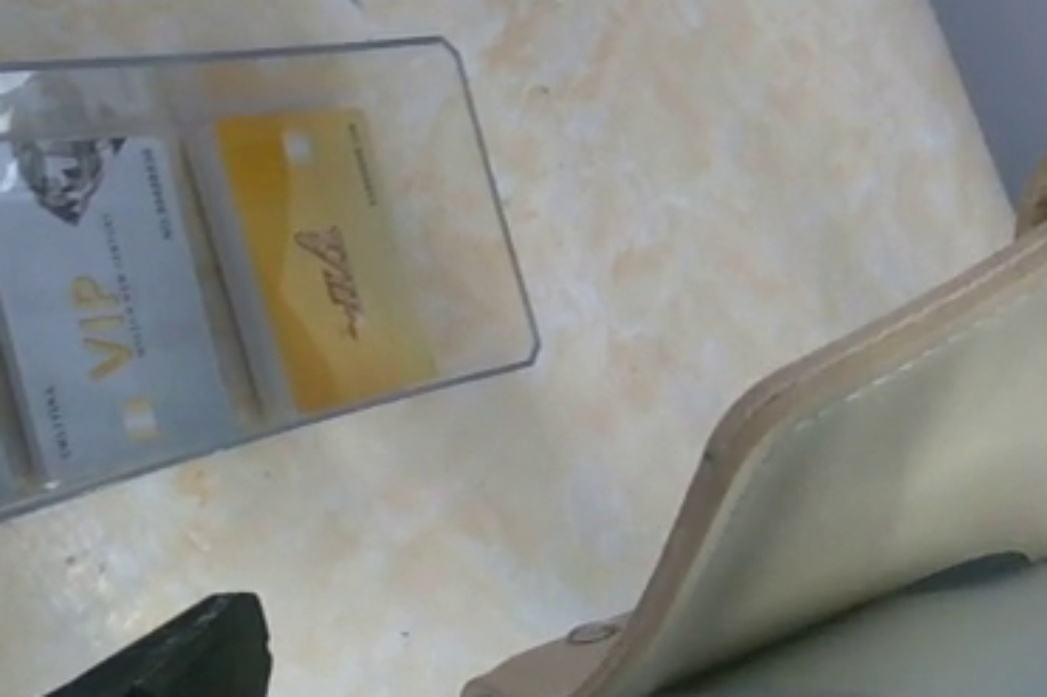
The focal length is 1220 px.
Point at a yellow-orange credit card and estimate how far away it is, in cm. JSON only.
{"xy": [320, 286], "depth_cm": 35.4}
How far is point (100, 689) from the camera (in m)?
0.110
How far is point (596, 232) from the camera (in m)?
0.465
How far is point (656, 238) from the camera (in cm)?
48.9
